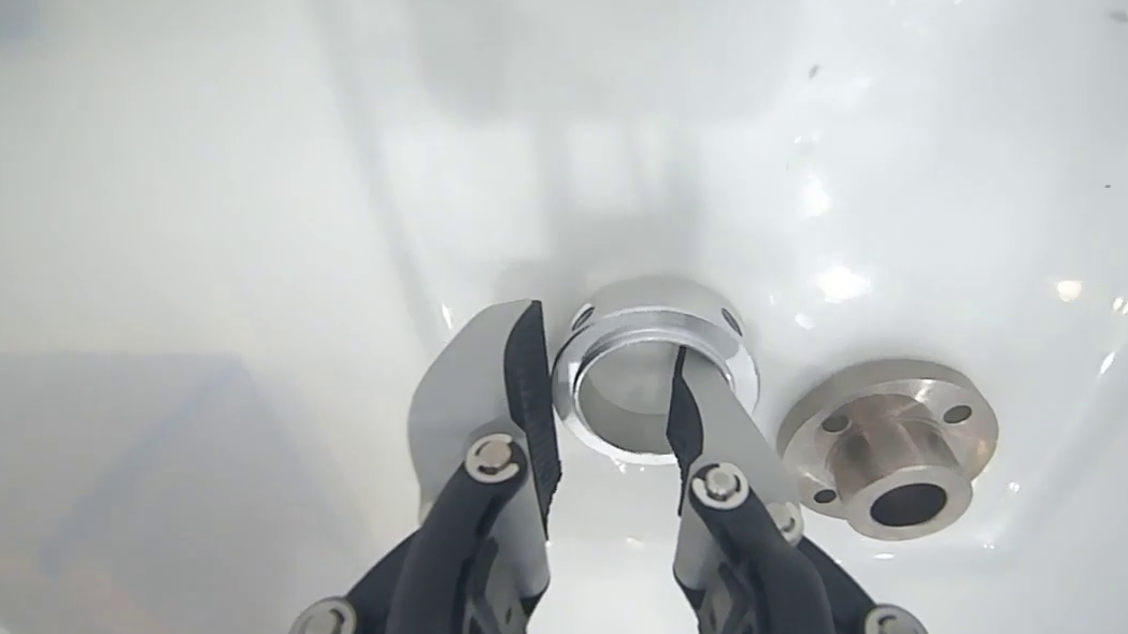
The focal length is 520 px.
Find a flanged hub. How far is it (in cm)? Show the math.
Location: (891, 438)
Opposite edges: (848, 524), (923, 360)
Size in pixels = sqrt((923 - 848)**2 + (524 - 360)**2) = 180 px
Actual size ~ 4.6 cm
Distance = focal length * actual size / size in pixels = 520 * 4.6 / 180 = 13.3 cm
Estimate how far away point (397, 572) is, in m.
0.078
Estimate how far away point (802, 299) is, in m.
0.121
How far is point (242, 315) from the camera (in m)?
0.137
